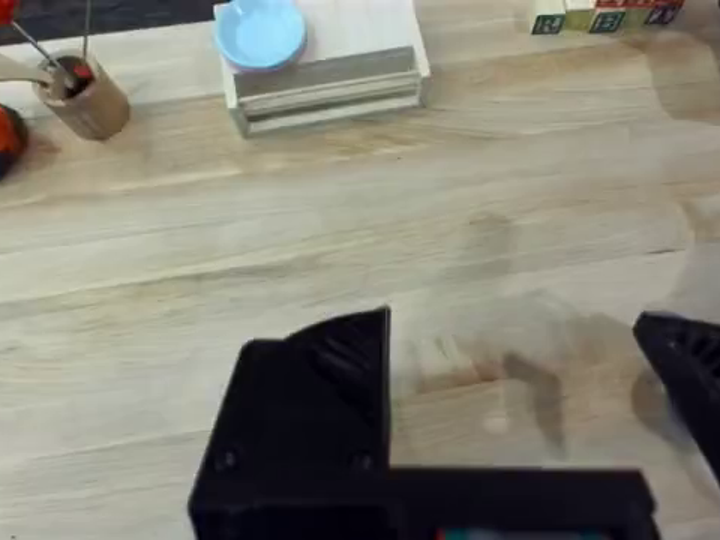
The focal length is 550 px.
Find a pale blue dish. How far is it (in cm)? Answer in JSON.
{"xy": [261, 35], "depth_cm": 48.7}
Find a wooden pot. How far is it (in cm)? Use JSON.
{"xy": [87, 99], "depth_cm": 48.3}
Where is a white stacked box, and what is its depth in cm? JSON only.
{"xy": [326, 74], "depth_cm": 50.6}
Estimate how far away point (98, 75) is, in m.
0.48
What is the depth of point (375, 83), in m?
0.50
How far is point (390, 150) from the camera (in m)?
0.53
